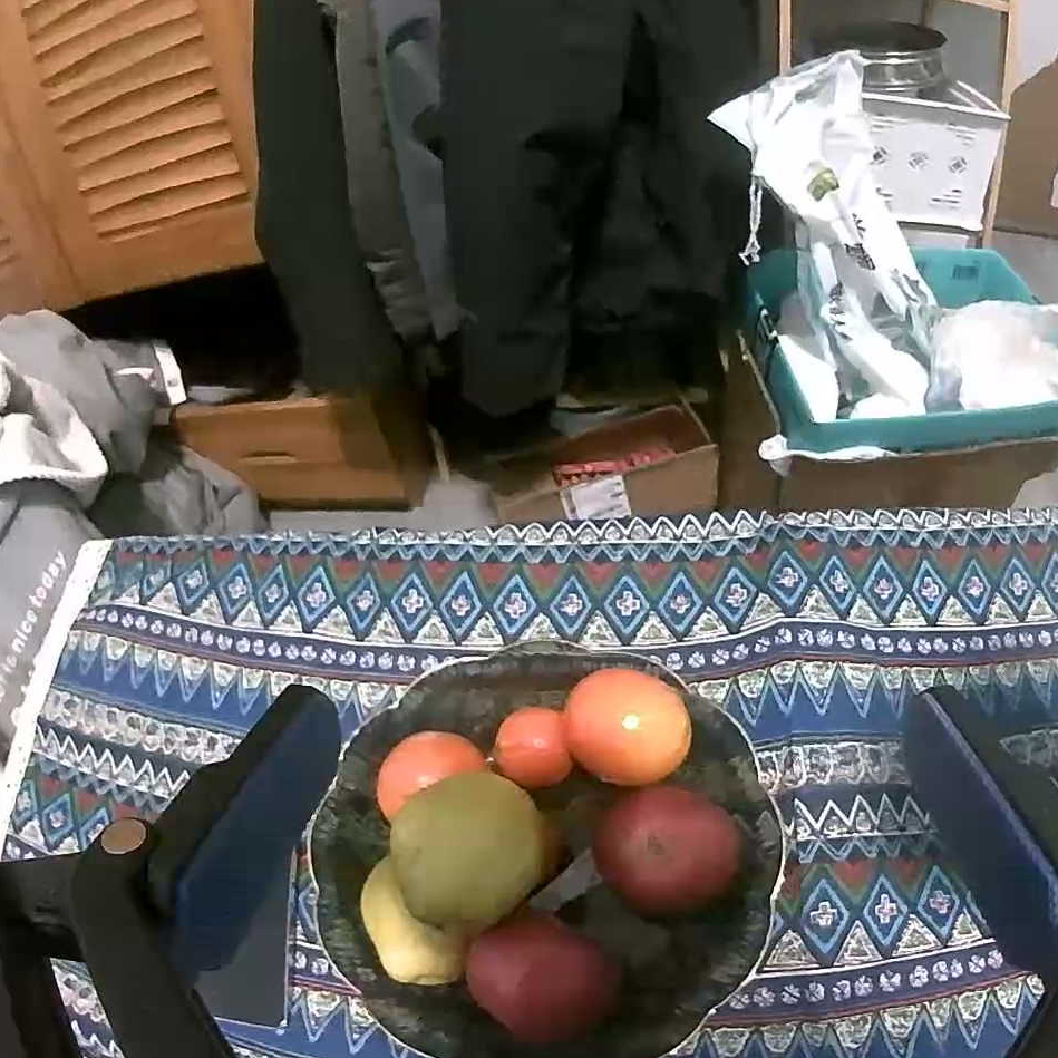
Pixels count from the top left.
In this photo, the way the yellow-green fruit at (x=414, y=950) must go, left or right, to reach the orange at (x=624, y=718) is right.
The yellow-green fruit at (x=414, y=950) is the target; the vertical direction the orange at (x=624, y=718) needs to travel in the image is down.
